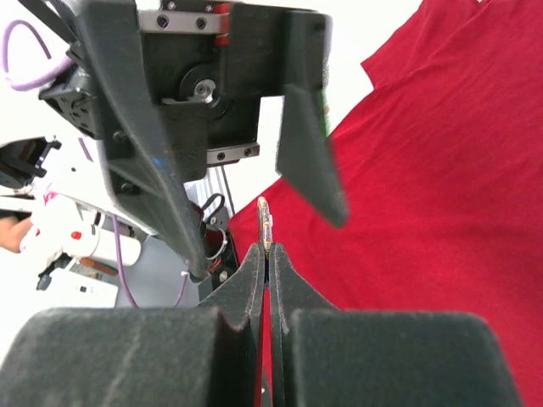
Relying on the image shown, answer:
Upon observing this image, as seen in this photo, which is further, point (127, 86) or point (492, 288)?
point (492, 288)

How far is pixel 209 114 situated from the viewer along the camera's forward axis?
19.9 cm

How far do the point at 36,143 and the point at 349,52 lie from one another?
57.8 centimetres

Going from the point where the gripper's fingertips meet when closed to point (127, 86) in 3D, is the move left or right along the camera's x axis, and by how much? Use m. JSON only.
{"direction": "left", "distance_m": 0.061}

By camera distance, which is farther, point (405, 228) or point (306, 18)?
point (405, 228)

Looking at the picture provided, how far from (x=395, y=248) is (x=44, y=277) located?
0.791 metres

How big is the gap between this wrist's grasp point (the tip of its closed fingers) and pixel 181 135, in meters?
0.090

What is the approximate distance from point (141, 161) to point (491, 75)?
0.473 m

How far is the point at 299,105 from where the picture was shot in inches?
7.47

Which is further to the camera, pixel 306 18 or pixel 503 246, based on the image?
pixel 503 246

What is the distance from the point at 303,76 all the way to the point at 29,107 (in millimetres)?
282

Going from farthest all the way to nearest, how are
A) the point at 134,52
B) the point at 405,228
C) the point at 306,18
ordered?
the point at 405,228
the point at 306,18
the point at 134,52

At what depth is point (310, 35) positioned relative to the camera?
0.182 metres

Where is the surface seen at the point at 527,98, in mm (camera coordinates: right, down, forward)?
(304, -129, 392)

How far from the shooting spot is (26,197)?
0.704 metres

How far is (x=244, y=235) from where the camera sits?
636 millimetres

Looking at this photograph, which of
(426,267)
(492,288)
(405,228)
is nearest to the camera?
(492,288)

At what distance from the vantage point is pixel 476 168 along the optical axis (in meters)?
0.395

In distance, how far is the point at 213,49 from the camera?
0.604ft

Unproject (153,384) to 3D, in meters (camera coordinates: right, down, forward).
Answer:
(-0.011, 0.016, 0.030)

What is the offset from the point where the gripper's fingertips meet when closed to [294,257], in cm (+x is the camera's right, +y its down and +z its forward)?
(3.8, 6.0, 37.6)

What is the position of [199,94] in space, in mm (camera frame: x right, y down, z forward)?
(-42, -65, 192)

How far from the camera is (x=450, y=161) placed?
1.380ft

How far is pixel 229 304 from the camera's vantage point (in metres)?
0.080

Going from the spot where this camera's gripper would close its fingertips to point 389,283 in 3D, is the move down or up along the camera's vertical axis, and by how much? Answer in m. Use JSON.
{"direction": "down", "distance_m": 0.074}

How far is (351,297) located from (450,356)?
1.380 ft

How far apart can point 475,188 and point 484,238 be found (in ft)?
0.209
